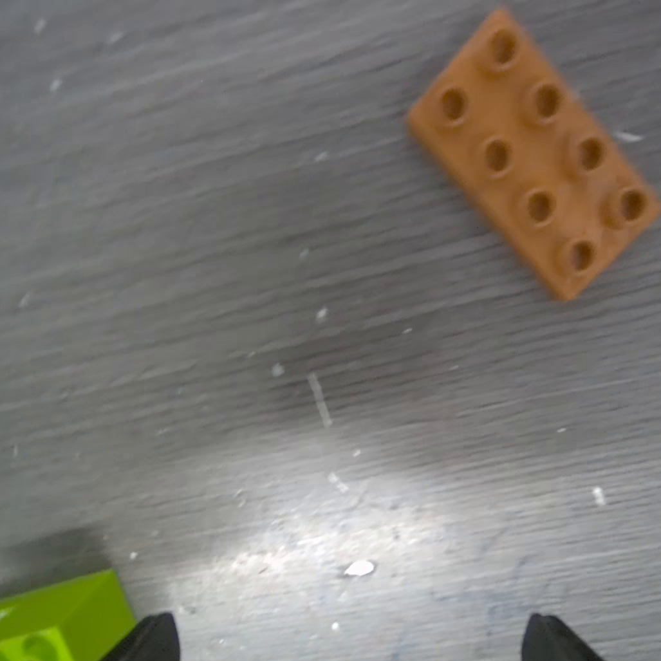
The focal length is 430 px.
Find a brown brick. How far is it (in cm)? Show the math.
Location: (532, 154)
Edge pixels: (450, 61), (618, 255)
Size in the image = √((618 − 450)² + (255 − 61)²) = 257 px
Real size ≈ 6.1 cm
Distance = focal length × real size / size in the image = 430 × 6.1 / 257 = 10.2 cm
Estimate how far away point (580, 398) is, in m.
0.127
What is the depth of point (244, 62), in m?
0.117
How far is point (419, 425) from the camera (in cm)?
13.3
